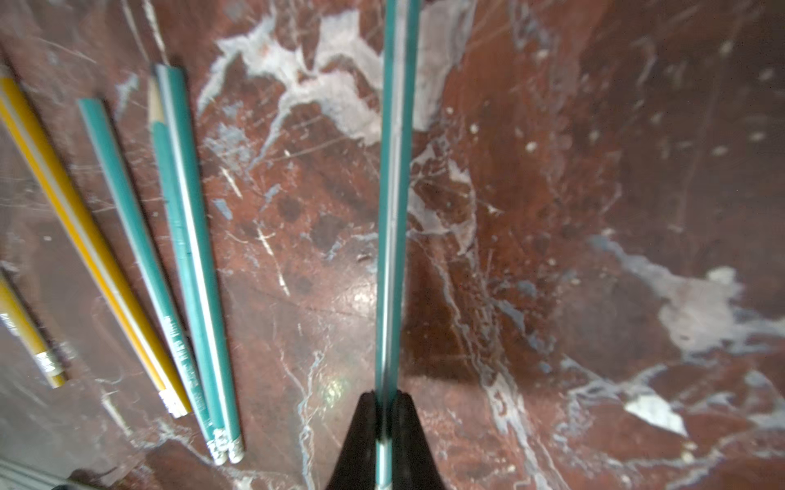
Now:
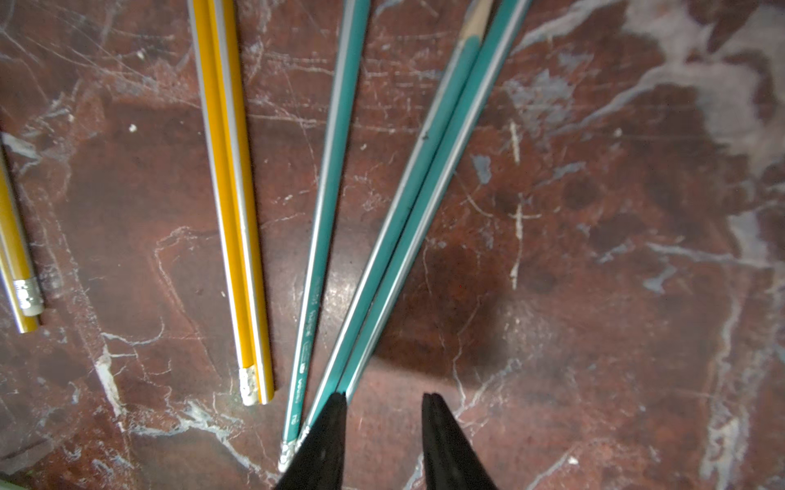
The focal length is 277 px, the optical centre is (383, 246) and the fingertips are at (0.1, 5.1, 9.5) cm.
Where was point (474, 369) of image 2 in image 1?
[297, 365]
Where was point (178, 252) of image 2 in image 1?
[104, 315]
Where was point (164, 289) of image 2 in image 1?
[110, 342]
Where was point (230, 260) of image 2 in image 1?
[118, 315]
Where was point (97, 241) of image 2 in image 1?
[67, 317]
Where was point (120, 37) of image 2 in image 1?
[17, 182]
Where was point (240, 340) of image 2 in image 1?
[151, 371]
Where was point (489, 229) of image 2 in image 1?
[250, 253]
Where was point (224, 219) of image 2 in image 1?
[102, 287]
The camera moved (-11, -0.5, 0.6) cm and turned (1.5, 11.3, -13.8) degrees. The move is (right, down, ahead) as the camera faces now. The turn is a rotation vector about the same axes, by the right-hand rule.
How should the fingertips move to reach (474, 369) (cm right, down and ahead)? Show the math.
Same point in image 1: (297, 365)
Lens distortion: small
Corrected for the turn = (297, 365) rotated by (-1.5, -11.3, 13.8) degrees = (200, 352)
Disparity in x = 200 − 474 = -274 px
Pixels from centre = 200 − 383 = -183 px
Depth = (focal length × move right − pixels from centre × move ahead) ÷ disparity = (277 × (-11) − (-183) × 0.6) ÷ (-274) = (-3047 − (-109.8)) ÷ (-274) = -2937.2 ÷ (-274) = 10.7 cm
Right of the camera ≈ 3.5 cm
Down from the camera ≈ 4.5 cm
Offset = (right, down, depth) − fingertips = (3.5, 4.5, 10.7) − (0.1, 5.1, 9.5) = (3.4, -0.6, 1.2) cm
Would the fingertips close on that exact spot? maybe
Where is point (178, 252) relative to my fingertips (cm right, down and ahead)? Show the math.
Same point in image 1: (104, 315)
Lens distortion: small
Corrected for the turn = (104, 315) rotated by (-1.5, -11.3, 13.8) degrees = (-51, 247)
Disparity in x = -51 − 178 = -229 px
Pixels from centre = -51 − 383 = -434 px
Depth = (focal length × move right − pixels from centre × move ahead) ÷ disparity = (277 × (-11) − (-434) × 0.6) ÷ (-229) = (-3047 − (-260.4)) ÷ (-229) = -2786.6 ÷ (-229) = 12.2 cm
Right of the camera = (x − centre x) × depth ÷ focal length = (178 − 383) × 12.2 ÷ 277 = -9.0 cm
Down from the camera = (y − centre y) × depth ÷ focal length = (252 − 246) × 12.2 ÷ 277 = 0.3 cm
Offset = (right, down, depth) − fingertips = (-9.0, 0.3, 12.2) − (0.1, 5.1, 9.5) = (-9.1, -4.8, 2.7) cm
Would the fingertips close on that exact spot? no
